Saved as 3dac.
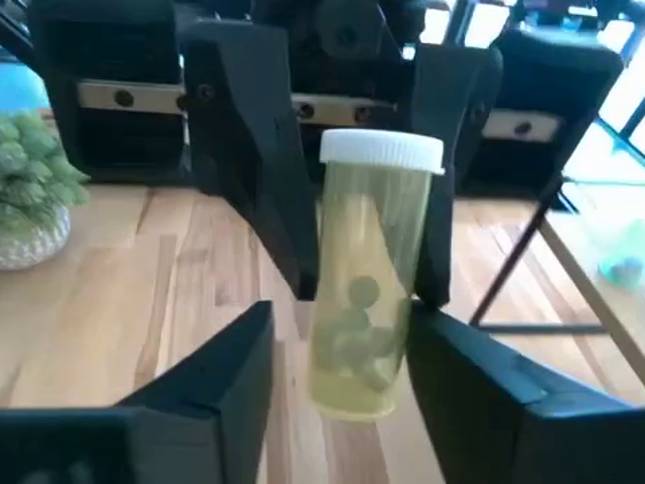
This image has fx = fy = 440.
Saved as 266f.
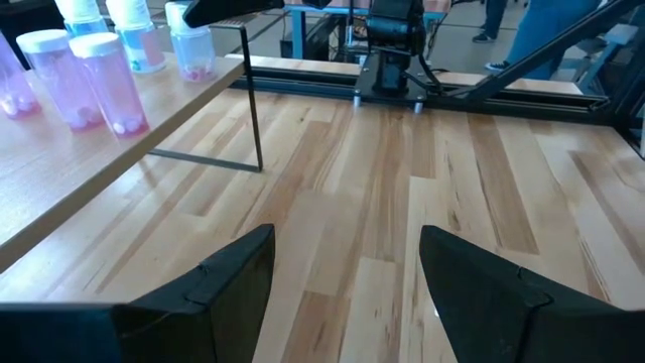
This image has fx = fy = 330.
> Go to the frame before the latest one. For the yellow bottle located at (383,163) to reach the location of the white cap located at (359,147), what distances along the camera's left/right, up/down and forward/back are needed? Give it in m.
0.005 m left; 0.003 m up; 0.001 m forward
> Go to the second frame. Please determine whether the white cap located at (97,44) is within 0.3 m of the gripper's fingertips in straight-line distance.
yes
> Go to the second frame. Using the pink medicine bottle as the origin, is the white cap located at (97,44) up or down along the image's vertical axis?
up
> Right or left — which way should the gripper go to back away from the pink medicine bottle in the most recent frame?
right
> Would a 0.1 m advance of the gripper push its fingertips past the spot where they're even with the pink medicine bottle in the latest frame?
no
